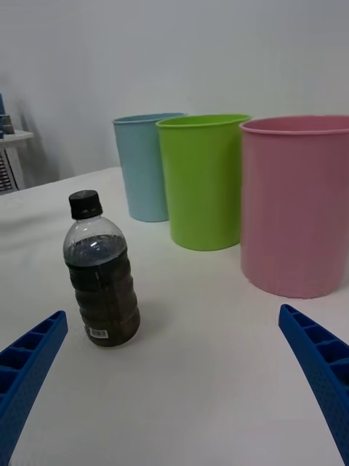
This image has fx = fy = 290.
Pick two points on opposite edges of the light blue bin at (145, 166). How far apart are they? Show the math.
True size: about 26.5 cm
Opposite edges: (148, 114), (148, 222)
Size in pixels = 222 - 114 = 108 px
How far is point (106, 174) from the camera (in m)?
1.08
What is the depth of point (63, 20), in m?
1.12
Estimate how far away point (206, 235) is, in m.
0.51
